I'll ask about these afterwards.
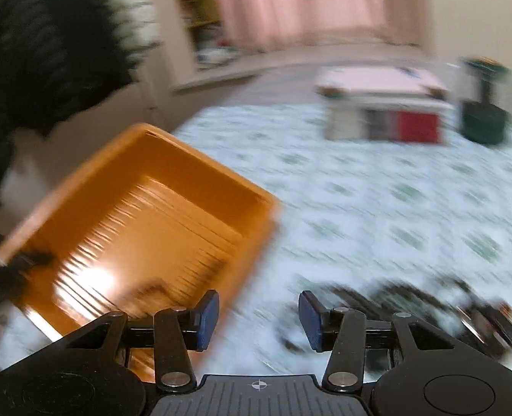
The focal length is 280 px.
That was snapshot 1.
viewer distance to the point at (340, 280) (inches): 10.7
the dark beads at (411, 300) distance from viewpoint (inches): 8.9
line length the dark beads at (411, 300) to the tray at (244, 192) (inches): 8.7
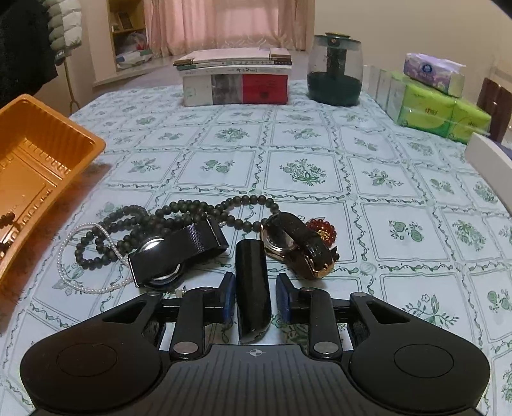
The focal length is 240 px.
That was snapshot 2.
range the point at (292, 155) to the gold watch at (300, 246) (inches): 6.5
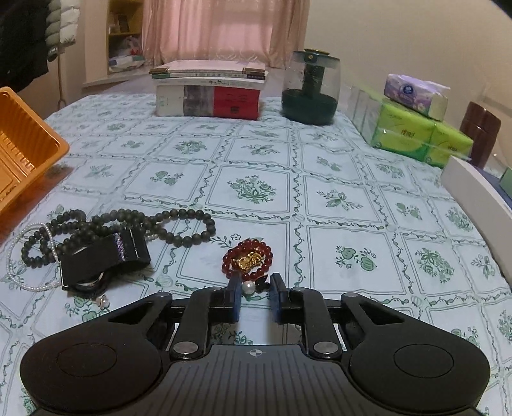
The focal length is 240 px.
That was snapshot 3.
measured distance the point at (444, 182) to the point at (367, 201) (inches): 8.0
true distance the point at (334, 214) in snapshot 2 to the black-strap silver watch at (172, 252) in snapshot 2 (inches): 5.7
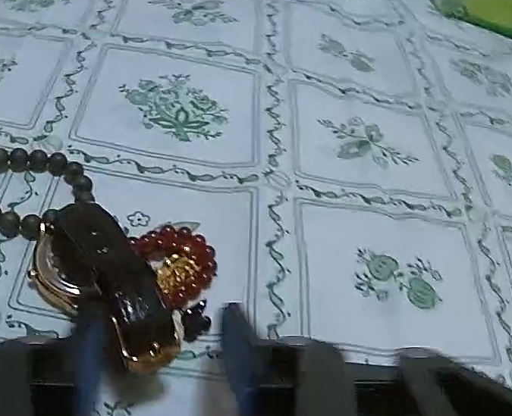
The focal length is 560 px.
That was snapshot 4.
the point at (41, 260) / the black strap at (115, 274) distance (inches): 1.7
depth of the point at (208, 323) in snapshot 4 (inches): 7.2
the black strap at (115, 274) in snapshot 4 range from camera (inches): 6.0
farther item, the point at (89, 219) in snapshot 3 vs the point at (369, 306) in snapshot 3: point at (89, 219) in snapshot 3
